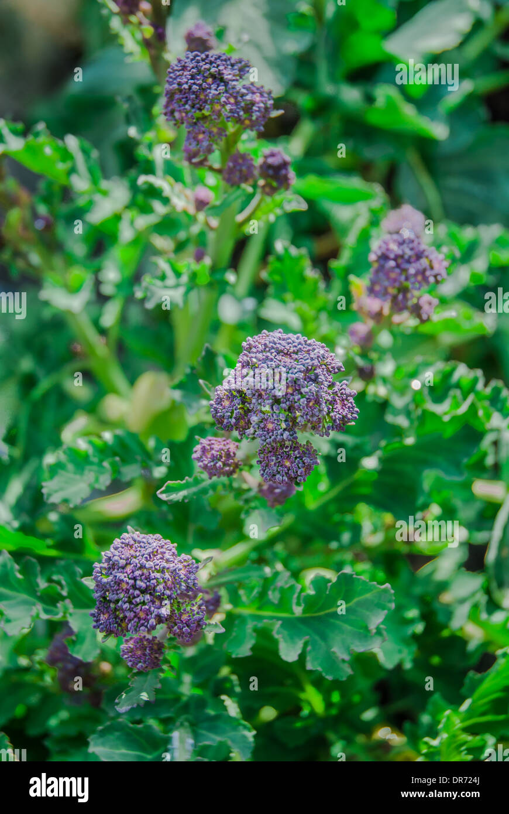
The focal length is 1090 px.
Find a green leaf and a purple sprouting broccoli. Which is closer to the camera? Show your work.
Green leaf: at (310, 619), depth ≈ 49.4 cm
Purple sprouting broccoli: at (284, 390), depth ≈ 44.2 cm
Compare the depths: 44.2 < 49.4
Closer: purple sprouting broccoli
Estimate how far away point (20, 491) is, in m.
0.599
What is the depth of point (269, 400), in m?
0.442
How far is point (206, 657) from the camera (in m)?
0.525
